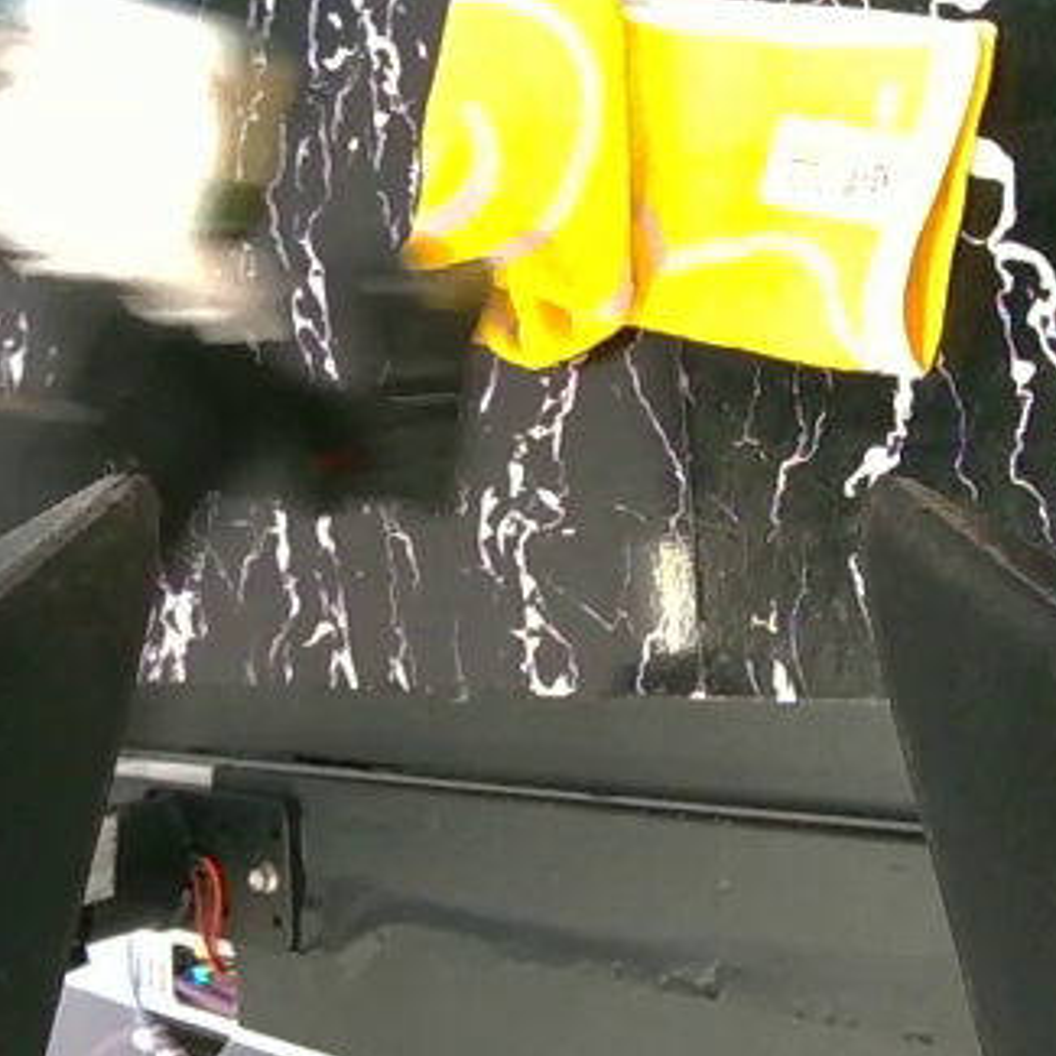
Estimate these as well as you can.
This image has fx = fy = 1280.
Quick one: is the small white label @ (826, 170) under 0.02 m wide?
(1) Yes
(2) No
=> 2
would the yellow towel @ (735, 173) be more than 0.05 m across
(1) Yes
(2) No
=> 1
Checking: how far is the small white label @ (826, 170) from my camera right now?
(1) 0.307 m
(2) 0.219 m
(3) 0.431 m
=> 3
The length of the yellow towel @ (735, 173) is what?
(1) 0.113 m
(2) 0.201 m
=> 2
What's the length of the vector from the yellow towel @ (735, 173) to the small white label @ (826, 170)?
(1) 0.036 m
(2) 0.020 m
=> 1
